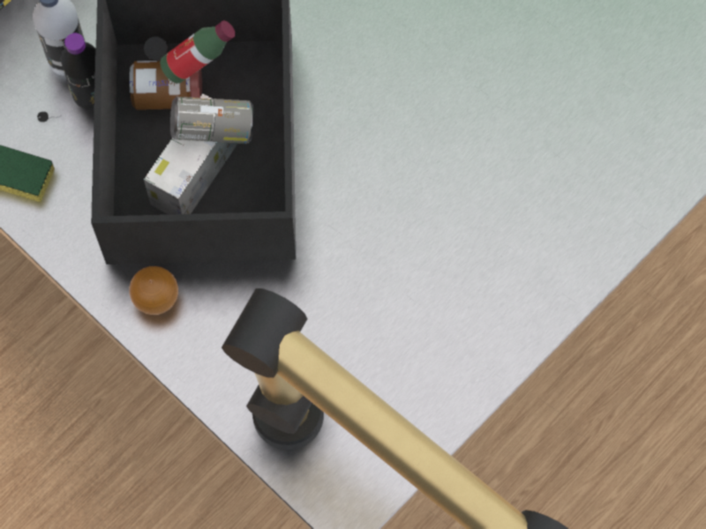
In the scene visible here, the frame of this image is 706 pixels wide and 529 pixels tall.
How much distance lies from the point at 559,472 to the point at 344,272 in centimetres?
90.0

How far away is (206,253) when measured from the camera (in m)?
2.719

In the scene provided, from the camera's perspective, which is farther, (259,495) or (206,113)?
(259,495)

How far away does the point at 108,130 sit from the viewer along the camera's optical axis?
2738mm

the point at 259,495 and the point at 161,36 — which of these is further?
the point at 259,495

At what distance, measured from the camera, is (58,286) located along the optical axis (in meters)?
2.750

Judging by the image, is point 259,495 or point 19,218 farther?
point 259,495

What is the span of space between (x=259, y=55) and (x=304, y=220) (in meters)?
0.304

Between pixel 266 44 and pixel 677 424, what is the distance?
47.05 inches

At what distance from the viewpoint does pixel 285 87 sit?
2.673 metres

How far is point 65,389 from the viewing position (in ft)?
11.473

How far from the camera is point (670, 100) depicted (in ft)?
9.365

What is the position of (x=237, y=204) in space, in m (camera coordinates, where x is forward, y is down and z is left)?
(2.785, -0.097, 0.184)

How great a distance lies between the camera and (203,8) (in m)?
2.784

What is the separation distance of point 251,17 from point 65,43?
31.0 centimetres

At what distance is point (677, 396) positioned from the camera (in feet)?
11.456

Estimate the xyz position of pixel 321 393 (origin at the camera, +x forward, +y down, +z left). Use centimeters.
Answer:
(229.3, 17.0, 4.1)
